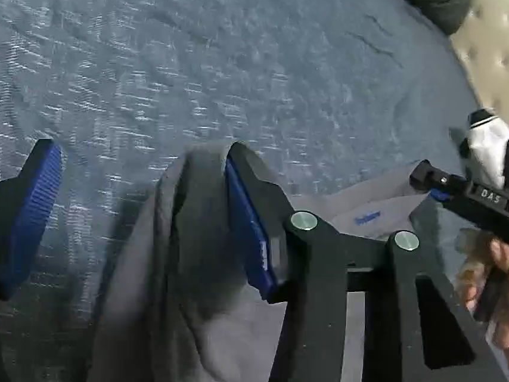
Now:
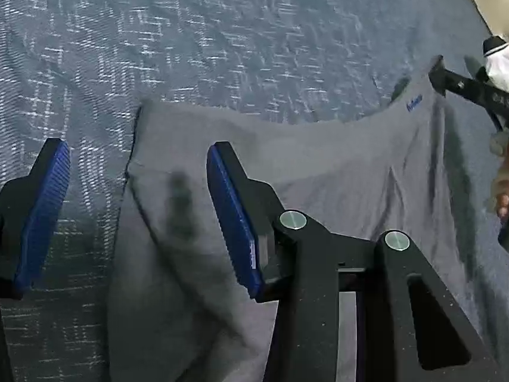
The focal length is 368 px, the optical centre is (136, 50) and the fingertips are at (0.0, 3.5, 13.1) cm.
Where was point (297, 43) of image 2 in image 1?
[287, 115]
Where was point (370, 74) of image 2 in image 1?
[354, 147]
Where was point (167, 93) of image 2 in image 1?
[157, 161]
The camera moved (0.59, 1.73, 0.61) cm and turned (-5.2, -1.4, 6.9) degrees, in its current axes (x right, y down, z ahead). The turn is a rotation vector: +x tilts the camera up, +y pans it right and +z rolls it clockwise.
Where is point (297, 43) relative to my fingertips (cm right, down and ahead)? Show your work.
In image 1: (287, 115)
Lens distortion: too large to triangulate
Depth ≈ 26.2 cm
Right of the camera ≈ 12.3 cm
Down from the camera ≈ -0.5 cm
Offset = (right, down, depth) - fingertips = (12.3, -0.5, 26.2) - (0.0, 3.5, 13.1) = (12.3, -4.0, 13.1) cm
Between the fingers? no
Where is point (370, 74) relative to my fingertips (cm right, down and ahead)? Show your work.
In image 1: (354, 147)
Lens distortion: too large to triangulate
Depth ≈ 28.8 cm
Right of the camera ≈ 21.4 cm
Down from the camera ≈ 2.2 cm
Offset = (right, down, depth) - fingertips = (21.4, 2.2, 28.8) - (0.0, 3.5, 13.1) = (21.4, -1.3, 15.7) cm
Between the fingers? no
